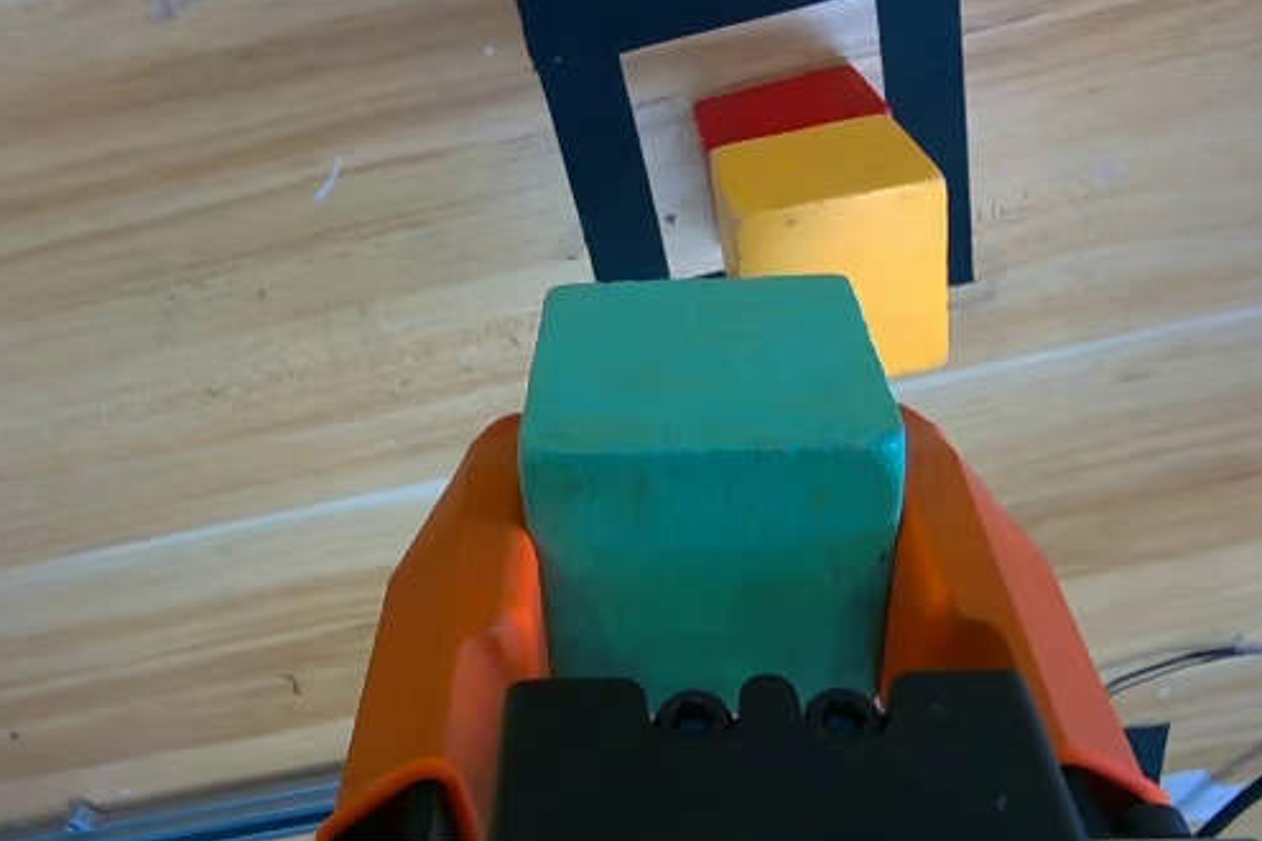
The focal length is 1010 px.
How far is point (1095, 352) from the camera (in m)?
0.290
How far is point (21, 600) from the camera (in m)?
0.320
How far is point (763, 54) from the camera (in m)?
0.243
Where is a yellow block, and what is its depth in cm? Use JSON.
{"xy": [834, 197], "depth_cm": 17.8}
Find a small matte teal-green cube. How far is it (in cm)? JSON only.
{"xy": [710, 426], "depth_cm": 10.6}
